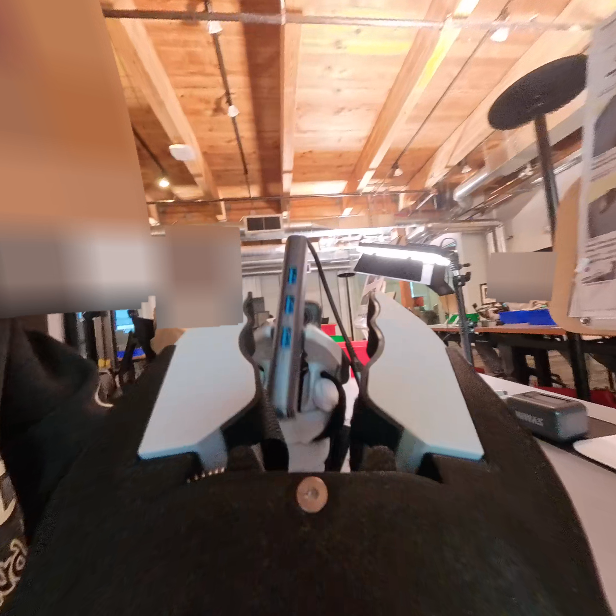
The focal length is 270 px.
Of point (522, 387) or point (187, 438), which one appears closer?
point (187, 438)

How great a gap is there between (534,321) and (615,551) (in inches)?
88.23

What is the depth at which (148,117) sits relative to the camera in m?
3.185

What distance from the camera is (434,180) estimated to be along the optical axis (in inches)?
175.61

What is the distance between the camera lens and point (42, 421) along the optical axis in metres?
0.299

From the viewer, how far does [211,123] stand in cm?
333.5

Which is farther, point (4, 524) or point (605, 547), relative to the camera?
point (4, 524)

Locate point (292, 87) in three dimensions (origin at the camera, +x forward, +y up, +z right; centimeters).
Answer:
(249.4, 203.1, -13.8)

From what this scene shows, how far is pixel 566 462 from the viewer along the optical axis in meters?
0.308

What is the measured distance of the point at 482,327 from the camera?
225.2 cm

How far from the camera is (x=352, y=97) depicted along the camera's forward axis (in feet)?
10.265

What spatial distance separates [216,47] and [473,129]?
3.179 metres

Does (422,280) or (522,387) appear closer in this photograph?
(522,387)

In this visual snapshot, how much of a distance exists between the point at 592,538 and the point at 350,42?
3.494m

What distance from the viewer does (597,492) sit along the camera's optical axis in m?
0.259

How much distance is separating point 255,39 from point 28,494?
3357 millimetres

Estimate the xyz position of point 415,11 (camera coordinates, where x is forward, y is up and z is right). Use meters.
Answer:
(2.286, 2.516, 0.921)

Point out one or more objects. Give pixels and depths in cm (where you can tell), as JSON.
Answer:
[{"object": "white table", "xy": [597, 508], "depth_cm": 23.8}, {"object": "red bin", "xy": [362, 351]}, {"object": "grey box", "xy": [545, 416], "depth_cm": 35.9}]
